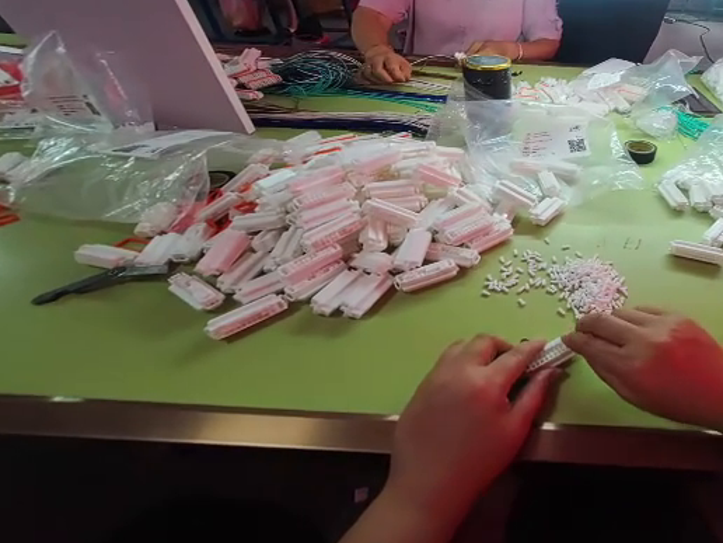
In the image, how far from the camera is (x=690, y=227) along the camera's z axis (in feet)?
1.446

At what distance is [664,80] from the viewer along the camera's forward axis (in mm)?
530

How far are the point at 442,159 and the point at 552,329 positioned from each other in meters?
0.276

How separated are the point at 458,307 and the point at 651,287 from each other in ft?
0.610

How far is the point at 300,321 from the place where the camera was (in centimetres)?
47.7

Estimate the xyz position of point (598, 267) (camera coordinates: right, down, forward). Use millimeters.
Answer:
(220, 7, 423)

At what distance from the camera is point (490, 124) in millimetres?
531

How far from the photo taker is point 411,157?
1.701 feet

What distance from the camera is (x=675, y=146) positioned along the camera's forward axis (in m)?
0.548

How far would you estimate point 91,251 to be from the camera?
0.589 metres

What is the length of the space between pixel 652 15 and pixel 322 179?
40.96 inches

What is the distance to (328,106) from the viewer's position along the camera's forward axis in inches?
31.13

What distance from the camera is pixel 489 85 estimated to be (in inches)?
21.10

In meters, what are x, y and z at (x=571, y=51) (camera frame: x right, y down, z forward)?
(0.461, -0.701, 0.932)

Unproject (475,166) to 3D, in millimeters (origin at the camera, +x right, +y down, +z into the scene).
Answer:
(121, -159, 535)
